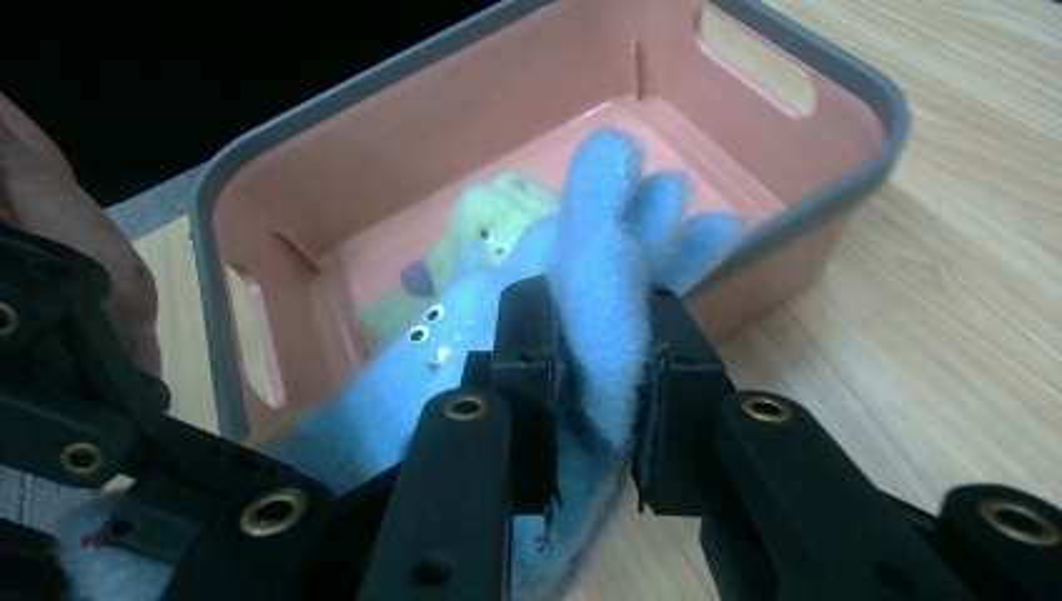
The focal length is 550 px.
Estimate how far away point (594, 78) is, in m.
0.330
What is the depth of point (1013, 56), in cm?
30.2
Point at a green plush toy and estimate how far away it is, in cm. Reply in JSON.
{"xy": [507, 204], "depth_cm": 25.6}
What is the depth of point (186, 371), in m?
0.310
